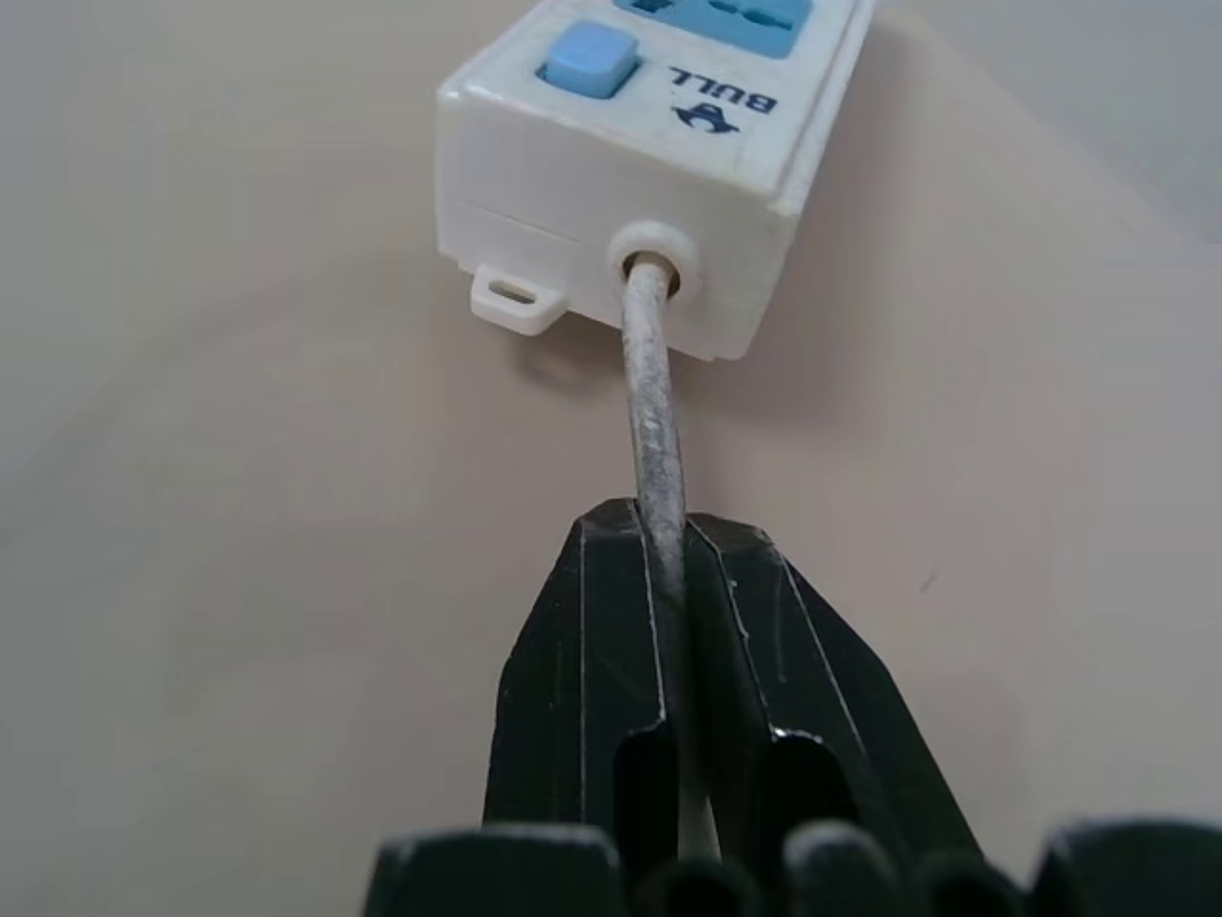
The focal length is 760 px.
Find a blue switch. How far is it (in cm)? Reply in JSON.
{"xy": [592, 58], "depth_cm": 11.4}
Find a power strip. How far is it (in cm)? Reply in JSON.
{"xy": [621, 128], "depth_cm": 10.9}
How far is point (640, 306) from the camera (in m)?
0.11
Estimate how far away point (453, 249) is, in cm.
12.4
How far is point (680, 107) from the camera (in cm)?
11.6
